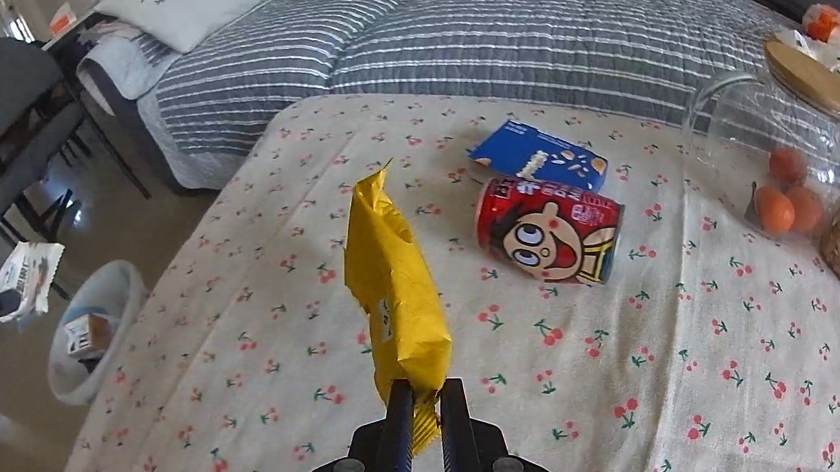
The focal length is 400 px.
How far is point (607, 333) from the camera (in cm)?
21.4
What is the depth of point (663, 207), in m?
0.251
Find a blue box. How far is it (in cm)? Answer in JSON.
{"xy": [520, 149], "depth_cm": 27.7}
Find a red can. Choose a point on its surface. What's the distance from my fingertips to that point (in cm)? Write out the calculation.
Where the fingertips would meet: pixel (430, 400), depth ≈ 12.9 cm
Red can: pixel (555, 230), depth ≈ 21.1 cm
Forward = object depth − fingertip depth = 21.1 − 12.9 = 8.2 cm
Right of the fingertips ≈ 7.0 cm
Down from the fingertips ≈ -7.0 cm
Distance = √(forward² + right² + down²) = √(8.2² + 7.0² + (-7.0)²) = 12.9 cm
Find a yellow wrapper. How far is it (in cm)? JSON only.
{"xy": [387, 271], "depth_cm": 12.9}
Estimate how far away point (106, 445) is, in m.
0.229
